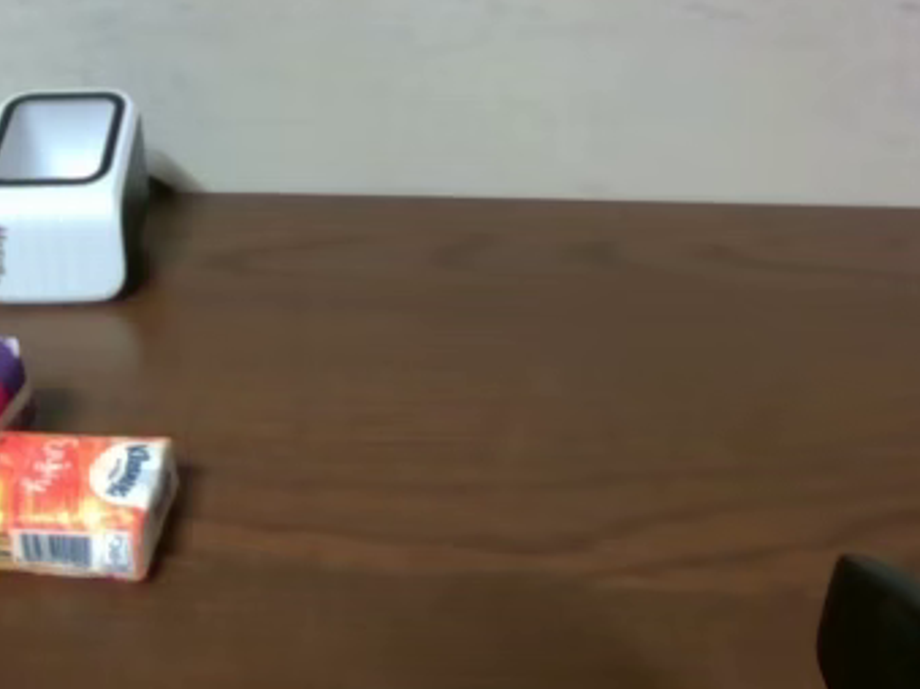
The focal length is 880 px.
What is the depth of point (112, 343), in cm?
45.1
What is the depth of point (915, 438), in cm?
37.5
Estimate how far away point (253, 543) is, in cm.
33.1
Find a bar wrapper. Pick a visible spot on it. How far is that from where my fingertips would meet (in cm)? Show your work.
Where the fingertips would meet: at (356, 653), depth ~ 9.5 cm
Bar wrapper: at (61, 500), depth ~ 30.6 cm
Forward = object depth - fingertip depth = 30.6 - 9.5 = 21.1 cm
Right of the fingertips ~ -10.3 cm
Down from the fingertips ~ 2.4 cm
Distance = sqrt(forward**2 + right**2 + down**2) = sqrt(21.1**2 + (-10.3)**2 + 2.4**2) = 23.6 cm
